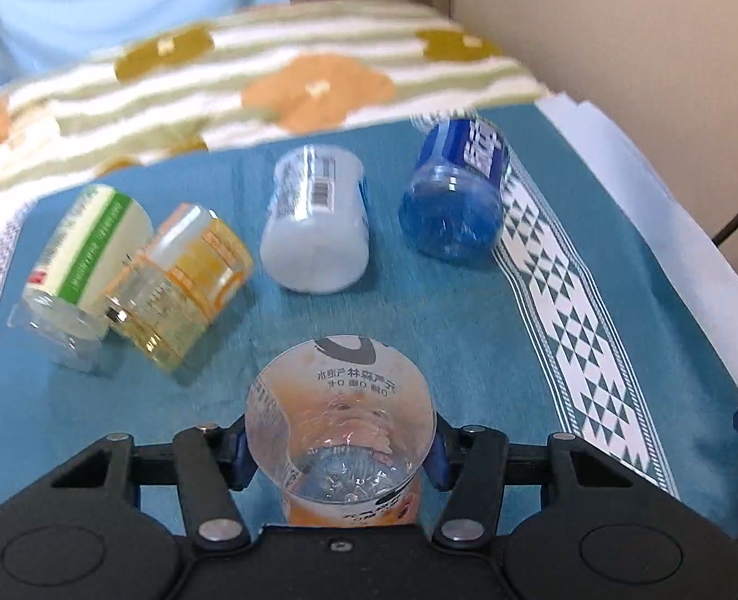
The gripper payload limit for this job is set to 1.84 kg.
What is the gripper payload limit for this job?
The gripper payload limit is 1.84 kg.
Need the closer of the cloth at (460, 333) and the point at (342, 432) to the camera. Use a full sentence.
Out of the cloth at (460, 333) and the point at (342, 432), closest to the camera is the point at (342, 432).
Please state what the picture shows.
The picture shows a black gripper around a clear, labelled plastic container, with four other containers lying on a blue cloth beyond it.
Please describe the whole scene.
A black two-jaw gripper at the bottom of the view surrounds a clear plastic container with printed lettering. Beyond it, four more containers, including a white one and a blue one, lie on a blue cloth with a patterned white band. A striped fabric with orange and olive floral shapes lies in the background, next to a plain beige surface.
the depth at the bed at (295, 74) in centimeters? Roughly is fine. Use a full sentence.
The distance from the camera to the bed at (295, 74) is 72 centimetres.
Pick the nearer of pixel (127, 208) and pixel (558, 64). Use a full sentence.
Pixel (127, 208) and pixel (558, 64) differ in depth, and the closer of them is pixel (127, 208).
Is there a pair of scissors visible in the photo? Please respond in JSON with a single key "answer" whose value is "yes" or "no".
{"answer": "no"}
